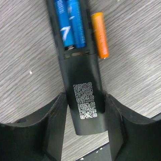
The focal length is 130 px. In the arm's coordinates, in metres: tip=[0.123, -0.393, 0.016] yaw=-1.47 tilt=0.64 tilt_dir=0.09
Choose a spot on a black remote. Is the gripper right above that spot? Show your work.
Black remote: at (82, 84)
Going straight down, the gripper lands at: (85, 97)
Offset right in the picture ≈ -0.003 m
Offset up in the picture ≈ 0.019 m
Picture right, in the arm's axes = (cos(yaw), sin(yaw)) = (cos(-1.47), sin(-1.47)) = (0.101, -0.995)
Picture up, in the arm's axes = (-sin(yaw), cos(yaw)) = (0.995, 0.101)
Move = offset right × picture right + offset up × picture up = -0.003 × (0.101, -0.995) + 0.019 × (0.995, 0.101) = (0.019, 0.005) m
Target = tip + move = (0.123, -0.393) + (0.019, 0.005) = (0.142, -0.388) m
Distance to move = √(0.019² + 0.005²) = 0.01965 m
Lined up (within 0.02 m)? 0.01965 < 0.02, so yes
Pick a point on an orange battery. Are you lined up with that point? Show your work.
Orange battery: at (100, 35)
Going straight down, the gripper lands at: (85, 97)
Offset right in the picture ≈ 0.014 m
Offset up in the picture ≈ 0.066 m
Picture right, in the arm's axes = (cos(yaw), sin(yaw)) = (cos(-1.47), sin(-1.47)) = (0.101, -0.995)
Picture up, in the arm's axes = (-sin(yaw), cos(yaw)) = (0.995, 0.101)
Move = offset right × picture right + offset up × picture up = 0.014 × (0.101, -0.995) + 0.066 × (0.995, 0.101) = (0.067, -0.007) m
Target = tip + move = (0.123, -0.393) + (0.067, -0.007) = (0.190, -0.400) m
Distance to move = √(0.067² + (-0.007)²) = 0.067 m
Lined up (within 0.02 m)? 0.067 ≥ 0.02, so no
